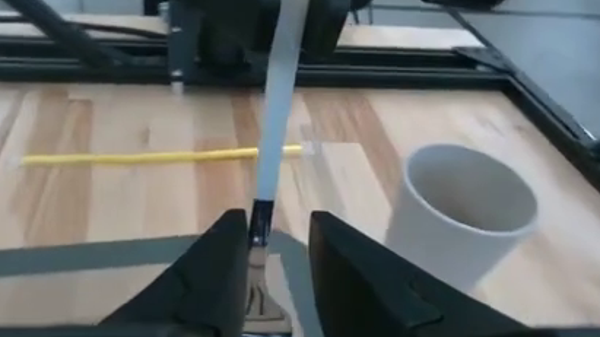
**What distance is pixel (297, 209) from the camera at?
[A] 27.4 centimetres
[B] 41.1 centimetres
[C] 92.4 centimetres
[D] 61.6 centimetres**
[B]

**Which one is farther, camera-wise: pixel (408, 51) or pixel (589, 120)?
[A] pixel (408, 51)
[B] pixel (589, 120)**
[B]

**Determine whether pixel (559, 94) is located at a distance greater than 500 centimetres from the camera.
[A] Yes
[B] No**
[B]

**What's the range from the camera to pixel (418, 241)?
[A] 30.6 centimetres
[B] 48.1 centimetres
[C] 19.4 centimetres**
[A]

